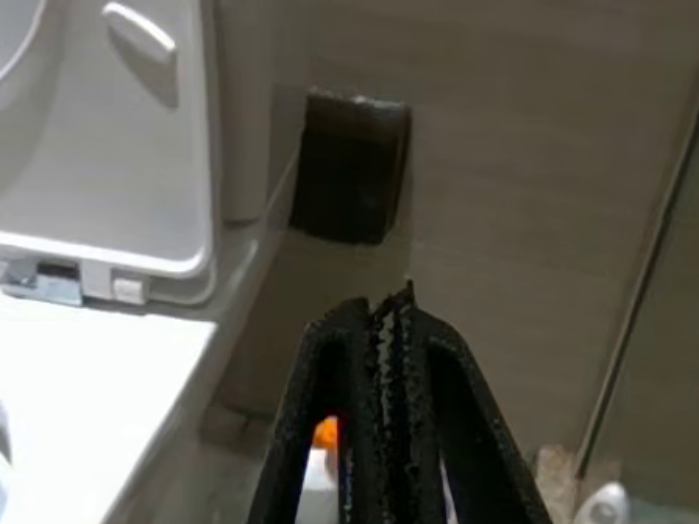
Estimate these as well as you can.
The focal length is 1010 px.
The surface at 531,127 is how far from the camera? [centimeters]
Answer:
86.6 centimeters
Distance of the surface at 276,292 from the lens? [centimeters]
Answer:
101.4 centimeters
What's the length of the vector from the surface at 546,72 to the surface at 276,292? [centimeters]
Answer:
34.0 centimeters
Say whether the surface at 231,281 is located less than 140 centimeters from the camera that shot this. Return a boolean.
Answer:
true
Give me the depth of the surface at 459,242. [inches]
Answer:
37.0 inches
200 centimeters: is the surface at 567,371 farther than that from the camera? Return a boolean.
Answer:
false
